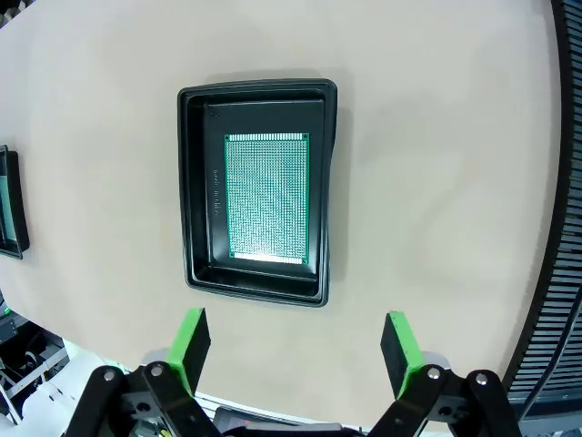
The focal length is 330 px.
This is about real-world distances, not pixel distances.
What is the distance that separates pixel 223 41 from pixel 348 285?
0.850 ft

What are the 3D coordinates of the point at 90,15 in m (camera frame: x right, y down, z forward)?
(-0.255, -0.270, 0.294)

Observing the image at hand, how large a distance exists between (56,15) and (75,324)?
0.49 m

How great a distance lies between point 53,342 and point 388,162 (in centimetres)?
284.6

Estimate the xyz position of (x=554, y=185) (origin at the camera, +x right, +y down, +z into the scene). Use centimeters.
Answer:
(23.7, -3.8, 22.2)

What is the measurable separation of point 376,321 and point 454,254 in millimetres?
98

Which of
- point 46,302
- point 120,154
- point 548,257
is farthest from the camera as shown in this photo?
point 46,302

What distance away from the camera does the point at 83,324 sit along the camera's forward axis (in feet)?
1.42

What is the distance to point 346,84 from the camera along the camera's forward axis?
0.25 meters

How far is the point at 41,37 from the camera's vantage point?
322mm

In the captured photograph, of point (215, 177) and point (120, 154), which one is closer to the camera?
point (215, 177)

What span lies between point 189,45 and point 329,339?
328 millimetres

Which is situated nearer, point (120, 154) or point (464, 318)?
point (464, 318)

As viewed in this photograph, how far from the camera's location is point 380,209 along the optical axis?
272mm

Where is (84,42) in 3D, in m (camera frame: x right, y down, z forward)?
(-0.262, -0.235, 0.305)

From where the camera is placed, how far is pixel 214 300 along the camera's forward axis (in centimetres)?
34.3

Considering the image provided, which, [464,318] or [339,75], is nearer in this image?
[339,75]

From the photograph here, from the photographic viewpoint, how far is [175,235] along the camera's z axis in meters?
0.33

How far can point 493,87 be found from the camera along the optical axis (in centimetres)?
21.8

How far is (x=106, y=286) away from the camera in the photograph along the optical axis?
0.39 metres

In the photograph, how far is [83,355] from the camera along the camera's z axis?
0.64 meters

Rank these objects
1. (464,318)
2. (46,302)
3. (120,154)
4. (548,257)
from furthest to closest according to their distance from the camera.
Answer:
(46,302)
(120,154)
(464,318)
(548,257)
